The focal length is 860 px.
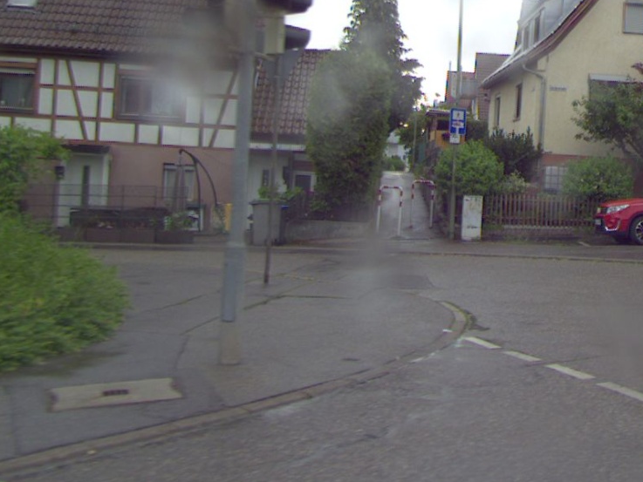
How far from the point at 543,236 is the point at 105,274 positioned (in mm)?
13004

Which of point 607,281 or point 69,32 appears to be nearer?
point 607,281

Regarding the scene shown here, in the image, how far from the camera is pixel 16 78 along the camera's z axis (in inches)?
1000

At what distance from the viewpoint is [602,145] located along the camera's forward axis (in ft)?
80.5

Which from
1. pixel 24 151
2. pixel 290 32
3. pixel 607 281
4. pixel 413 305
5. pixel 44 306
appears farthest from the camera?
pixel 24 151

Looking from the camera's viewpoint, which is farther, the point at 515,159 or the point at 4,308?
the point at 515,159

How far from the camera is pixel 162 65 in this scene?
81.1ft

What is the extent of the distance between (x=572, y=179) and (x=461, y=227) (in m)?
3.12

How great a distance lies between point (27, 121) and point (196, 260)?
43.8 ft

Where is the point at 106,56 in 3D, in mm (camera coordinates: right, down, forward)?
(-5853, -4980, 24848)

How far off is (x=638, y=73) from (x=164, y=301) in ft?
63.1

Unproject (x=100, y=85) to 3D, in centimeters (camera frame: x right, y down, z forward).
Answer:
(-602, -419, 2491)

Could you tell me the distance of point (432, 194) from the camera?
24.7 m

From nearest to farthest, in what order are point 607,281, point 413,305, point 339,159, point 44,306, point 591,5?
1. point 44,306
2. point 413,305
3. point 607,281
4. point 339,159
5. point 591,5

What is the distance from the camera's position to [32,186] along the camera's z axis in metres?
25.1

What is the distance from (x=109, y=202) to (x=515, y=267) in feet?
48.3

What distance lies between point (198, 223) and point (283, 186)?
3.50m

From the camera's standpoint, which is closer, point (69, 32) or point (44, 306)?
point (44, 306)

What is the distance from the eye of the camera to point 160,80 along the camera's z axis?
991 inches

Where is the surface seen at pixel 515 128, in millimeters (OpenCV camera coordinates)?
(5755, -3175, 24854)

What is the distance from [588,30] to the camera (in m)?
24.4

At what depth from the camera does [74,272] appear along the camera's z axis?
28.8 ft

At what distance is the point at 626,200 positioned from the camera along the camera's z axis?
744 inches
